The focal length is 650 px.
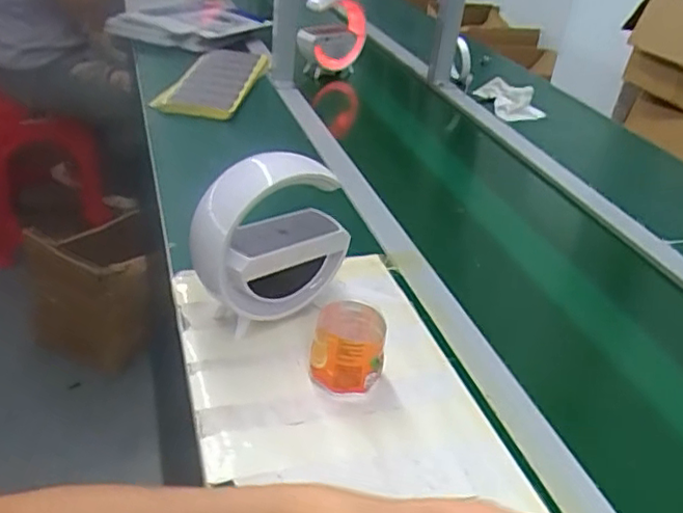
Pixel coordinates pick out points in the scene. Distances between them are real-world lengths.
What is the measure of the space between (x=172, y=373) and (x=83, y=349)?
285 millimetres

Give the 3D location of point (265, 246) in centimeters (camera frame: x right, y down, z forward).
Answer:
(-6.8, -0.9, 58.3)

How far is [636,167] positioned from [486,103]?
1.015 ft

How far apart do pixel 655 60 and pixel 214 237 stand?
5.992 ft

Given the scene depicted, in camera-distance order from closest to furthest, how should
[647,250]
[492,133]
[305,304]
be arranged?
[305,304] → [647,250] → [492,133]

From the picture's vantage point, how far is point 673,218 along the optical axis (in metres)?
1.120

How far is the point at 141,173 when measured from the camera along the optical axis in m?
1.664

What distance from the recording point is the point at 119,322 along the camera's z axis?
1562 mm

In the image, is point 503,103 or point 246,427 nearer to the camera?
point 246,427

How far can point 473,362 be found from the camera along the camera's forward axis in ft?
2.070

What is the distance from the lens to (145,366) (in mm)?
1580

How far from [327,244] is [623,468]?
417mm

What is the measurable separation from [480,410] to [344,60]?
3.131 ft

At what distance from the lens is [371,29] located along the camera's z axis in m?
1.733

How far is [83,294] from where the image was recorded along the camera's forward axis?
5.252 ft

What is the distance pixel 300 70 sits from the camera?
133.9cm

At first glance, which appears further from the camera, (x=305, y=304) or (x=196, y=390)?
(x=305, y=304)

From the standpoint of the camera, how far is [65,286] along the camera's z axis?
162.4 centimetres

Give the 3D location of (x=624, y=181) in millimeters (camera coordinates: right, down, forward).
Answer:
(512, -136, 1178)

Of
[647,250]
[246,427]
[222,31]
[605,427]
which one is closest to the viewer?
[246,427]

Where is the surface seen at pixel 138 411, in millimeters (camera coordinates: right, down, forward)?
(-521, 398, 1670)

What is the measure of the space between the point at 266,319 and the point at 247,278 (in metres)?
0.058

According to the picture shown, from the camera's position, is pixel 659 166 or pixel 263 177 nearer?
pixel 263 177
